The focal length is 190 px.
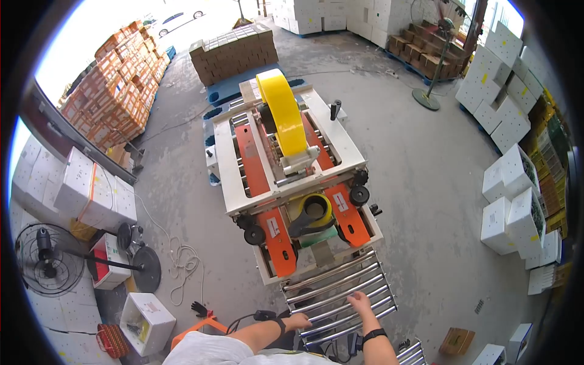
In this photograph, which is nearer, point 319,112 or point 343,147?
point 343,147

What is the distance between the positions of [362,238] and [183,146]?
1894 mm

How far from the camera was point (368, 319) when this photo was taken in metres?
0.427

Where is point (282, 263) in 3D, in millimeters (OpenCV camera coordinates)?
(-43, 252, 646)

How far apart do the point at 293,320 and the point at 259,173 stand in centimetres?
59.0

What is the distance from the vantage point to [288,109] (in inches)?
11.99

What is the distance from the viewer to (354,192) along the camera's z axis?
69.4cm

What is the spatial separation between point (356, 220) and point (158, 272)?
1.651 meters

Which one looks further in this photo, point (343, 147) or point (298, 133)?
point (343, 147)

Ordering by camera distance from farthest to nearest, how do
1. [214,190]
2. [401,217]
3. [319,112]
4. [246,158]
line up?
[214,190]
[401,217]
[246,158]
[319,112]

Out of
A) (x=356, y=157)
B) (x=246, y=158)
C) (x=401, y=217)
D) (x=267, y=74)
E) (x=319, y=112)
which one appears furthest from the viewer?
(x=401, y=217)

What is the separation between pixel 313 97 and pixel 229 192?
1.897ft

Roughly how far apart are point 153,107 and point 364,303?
3372 millimetres

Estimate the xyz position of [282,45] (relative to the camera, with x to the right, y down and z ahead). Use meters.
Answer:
(-0.211, -2.644, 2.546)

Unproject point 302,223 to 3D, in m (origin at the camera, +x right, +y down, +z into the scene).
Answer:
(0.025, 0.090, 0.575)

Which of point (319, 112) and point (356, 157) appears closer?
point (356, 157)

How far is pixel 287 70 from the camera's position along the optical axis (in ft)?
6.846

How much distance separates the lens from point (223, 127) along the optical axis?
0.779 metres

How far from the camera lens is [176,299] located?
1142mm

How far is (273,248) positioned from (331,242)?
701 mm

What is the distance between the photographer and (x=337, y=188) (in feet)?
2.330

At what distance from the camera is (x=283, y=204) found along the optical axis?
26.31 inches

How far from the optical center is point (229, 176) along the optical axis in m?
0.665
